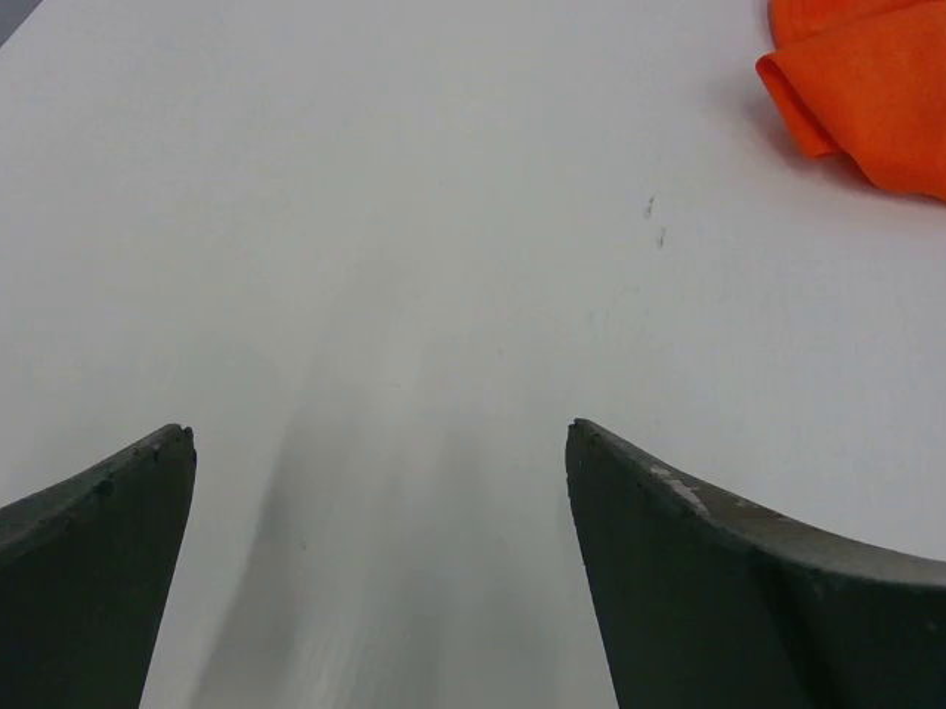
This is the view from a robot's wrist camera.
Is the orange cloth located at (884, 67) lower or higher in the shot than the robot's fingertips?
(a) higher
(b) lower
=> a
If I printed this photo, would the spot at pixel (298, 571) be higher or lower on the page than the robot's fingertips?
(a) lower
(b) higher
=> a
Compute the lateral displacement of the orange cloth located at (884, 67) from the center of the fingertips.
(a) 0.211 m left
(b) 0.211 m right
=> b
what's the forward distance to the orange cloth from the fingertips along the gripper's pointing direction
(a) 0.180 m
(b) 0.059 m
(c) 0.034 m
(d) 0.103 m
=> a
